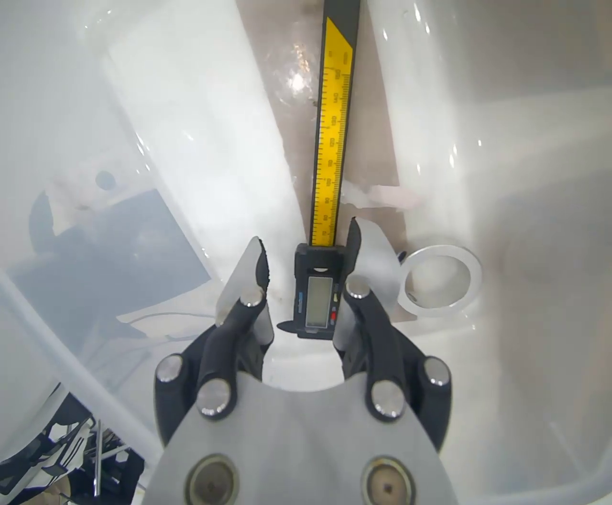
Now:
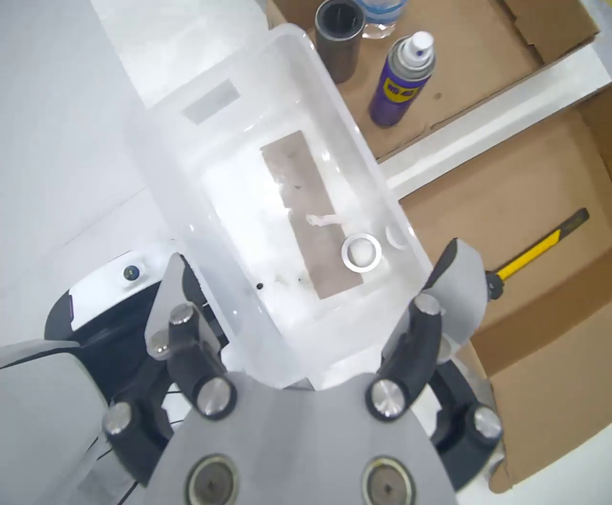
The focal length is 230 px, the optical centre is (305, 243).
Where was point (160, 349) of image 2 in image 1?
moved
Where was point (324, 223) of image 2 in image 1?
[370, 204]
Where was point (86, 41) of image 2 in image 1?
out of view
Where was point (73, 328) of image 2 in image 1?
[55, 236]
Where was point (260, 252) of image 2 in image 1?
[229, 237]
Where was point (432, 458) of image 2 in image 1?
on the gripper
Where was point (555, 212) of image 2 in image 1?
out of view
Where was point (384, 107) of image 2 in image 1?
out of view
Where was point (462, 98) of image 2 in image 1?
out of view
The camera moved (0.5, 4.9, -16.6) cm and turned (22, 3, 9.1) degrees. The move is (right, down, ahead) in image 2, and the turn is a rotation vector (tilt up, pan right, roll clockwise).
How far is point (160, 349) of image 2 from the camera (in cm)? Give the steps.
In image 1: it moved, so can't triangulate
Depth ≈ 7.8 cm
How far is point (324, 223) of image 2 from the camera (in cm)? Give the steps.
In image 1: (370, 204)
Lens distortion: small
Without the rotation = (370, 204) rotated by (-22, -3, -9.1) degrees = (357, 284)
Disparity in y = 284 − 223 = 61 px
Pixels from centre = 284 − 243 = 41 px
Depth = (focal length × move down − pixels from centre × move ahead) ÷ disparity = (230 × 4.9 − 41 × (-16.6)) ÷ 61 = (1127 − (-680.6)) ÷ 61 = 1807.6 ÷ 61 = 29.6 cm
